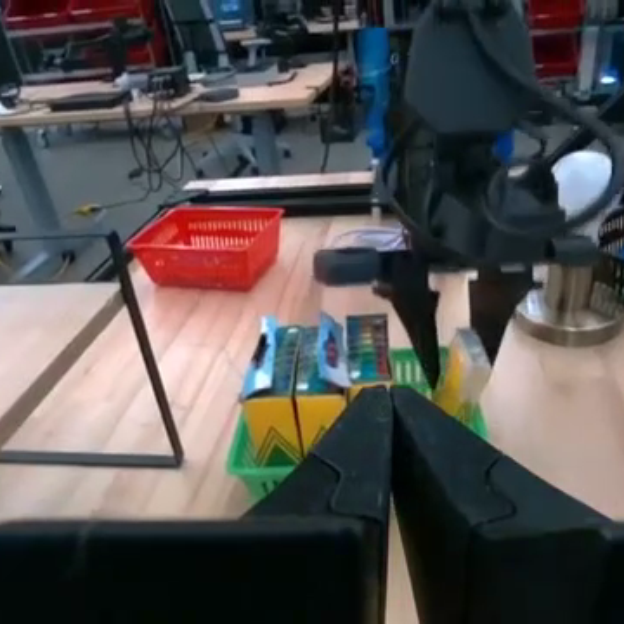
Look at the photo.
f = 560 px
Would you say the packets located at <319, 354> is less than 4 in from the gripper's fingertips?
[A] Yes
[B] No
[B] No

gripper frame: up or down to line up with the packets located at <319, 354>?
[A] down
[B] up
[A] down

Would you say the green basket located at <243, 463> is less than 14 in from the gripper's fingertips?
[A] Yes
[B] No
[A] Yes

